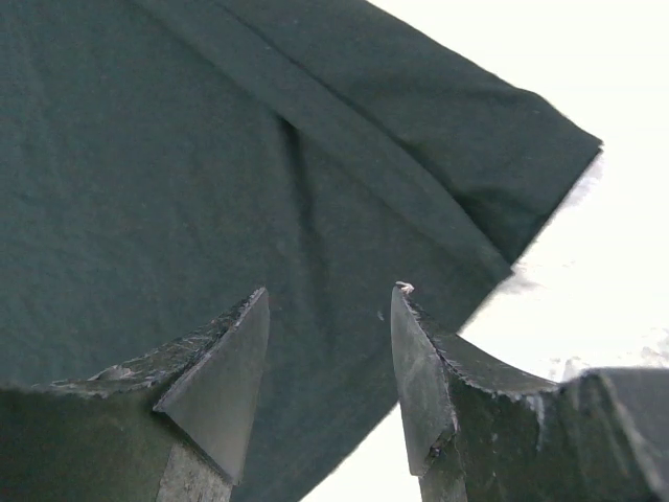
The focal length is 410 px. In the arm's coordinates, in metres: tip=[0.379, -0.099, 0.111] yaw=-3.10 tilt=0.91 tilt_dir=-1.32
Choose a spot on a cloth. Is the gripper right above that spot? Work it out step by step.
Cloth: pixel (210, 157)
Spot straight below the gripper: (379, 281)
Gap right in the picture ≈ -0.114 m
Gap up in the picture ≈ 0.080 m
Picture right, in the arm's axes = (cos(yaw), sin(yaw)) = (cos(-3.10), sin(-3.10)) = (-0.999, -0.042)
Picture up, in the arm's axes = (-sin(yaw), cos(yaw)) = (0.042, -0.999)
Move = gap right × picture right + gap up × picture up = -0.114 × (-0.999, -0.042) + 0.080 × (0.042, -0.999) = (0.117, -0.075) m
Goal = tip + move = (0.379, -0.099) + (0.117, -0.075) = (0.496, -0.174) m
Length of the move = √(0.117² + (-0.075)²) = 0.139 m
Lined up (within 0.02 m)? 0.139 ≥ 0.02, so no
